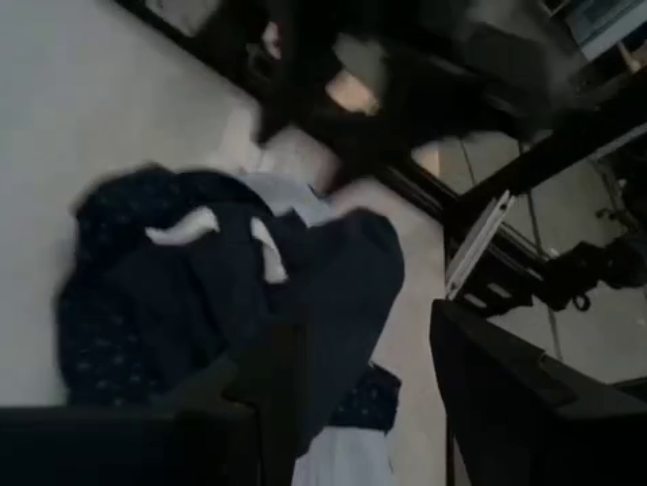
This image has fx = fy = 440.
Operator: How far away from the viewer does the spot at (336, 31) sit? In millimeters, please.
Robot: Seen from the camera, the spot at (336, 31) lies at a depth of 228 mm.
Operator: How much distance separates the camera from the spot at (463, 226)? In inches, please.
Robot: The distance from the camera to the spot at (463, 226) is 22.2 in.
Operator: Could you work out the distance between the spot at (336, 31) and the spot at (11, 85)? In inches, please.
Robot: A straight line from the spot at (336, 31) to the spot at (11, 85) would be 10.0 in long.
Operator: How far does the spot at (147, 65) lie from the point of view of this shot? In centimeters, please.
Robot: The estimated depth of the spot at (147, 65) from the camera is 40.9 cm.
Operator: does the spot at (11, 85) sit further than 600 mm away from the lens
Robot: no
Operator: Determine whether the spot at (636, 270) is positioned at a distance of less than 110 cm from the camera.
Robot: yes
